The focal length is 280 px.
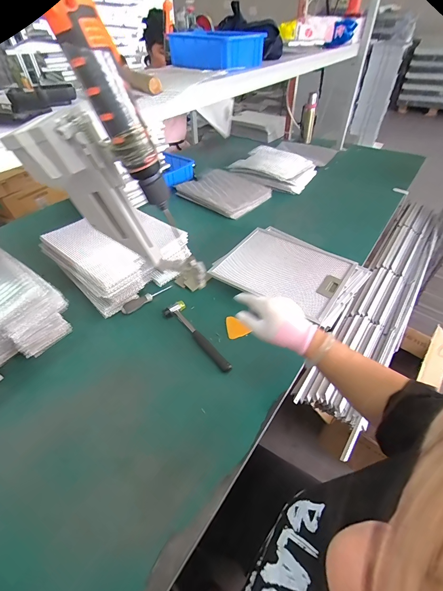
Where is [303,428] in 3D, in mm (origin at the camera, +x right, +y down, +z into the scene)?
(332, 538, 1150)

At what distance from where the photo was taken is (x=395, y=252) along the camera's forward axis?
1.049 meters

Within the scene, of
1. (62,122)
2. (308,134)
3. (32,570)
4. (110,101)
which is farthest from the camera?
(308,134)

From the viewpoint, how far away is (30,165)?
27.5cm

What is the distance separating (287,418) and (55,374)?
90.0 centimetres

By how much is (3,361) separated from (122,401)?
27.4 centimetres

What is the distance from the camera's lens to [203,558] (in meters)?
0.909

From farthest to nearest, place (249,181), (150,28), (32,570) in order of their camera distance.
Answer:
1. (150,28)
2. (249,181)
3. (32,570)

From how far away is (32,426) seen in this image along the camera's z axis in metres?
0.594

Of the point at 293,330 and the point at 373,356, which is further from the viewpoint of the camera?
the point at 373,356

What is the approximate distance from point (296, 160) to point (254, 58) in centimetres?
56.7

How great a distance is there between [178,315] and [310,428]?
2.567 feet

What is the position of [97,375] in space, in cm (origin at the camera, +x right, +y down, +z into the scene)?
(-29.5, 19.0, 67.5)

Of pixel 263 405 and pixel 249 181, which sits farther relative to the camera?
pixel 249 181

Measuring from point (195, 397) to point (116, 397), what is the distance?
0.610 feet

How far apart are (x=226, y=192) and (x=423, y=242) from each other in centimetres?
84.6

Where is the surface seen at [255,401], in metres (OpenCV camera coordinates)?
(0.081, 0.254, 0.682)

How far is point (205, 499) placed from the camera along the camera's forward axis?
629mm

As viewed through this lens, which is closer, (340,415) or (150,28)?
(340,415)

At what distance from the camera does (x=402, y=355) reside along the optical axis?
1.092 m

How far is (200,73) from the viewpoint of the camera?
75.9 cm

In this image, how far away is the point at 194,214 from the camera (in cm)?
106.8

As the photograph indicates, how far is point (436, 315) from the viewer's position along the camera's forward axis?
4.548ft
